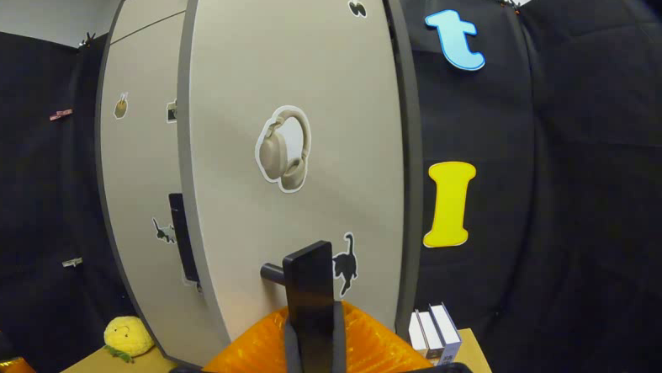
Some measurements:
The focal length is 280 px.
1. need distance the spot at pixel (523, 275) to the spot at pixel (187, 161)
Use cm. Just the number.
73.2
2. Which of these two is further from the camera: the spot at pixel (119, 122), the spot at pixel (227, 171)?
spot at pixel (119, 122)
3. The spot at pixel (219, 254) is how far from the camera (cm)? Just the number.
10.5
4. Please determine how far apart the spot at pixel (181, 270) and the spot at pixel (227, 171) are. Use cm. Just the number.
20.9
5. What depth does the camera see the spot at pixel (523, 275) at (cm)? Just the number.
51.2
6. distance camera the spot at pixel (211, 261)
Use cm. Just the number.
10.2
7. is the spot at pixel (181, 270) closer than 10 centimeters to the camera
no
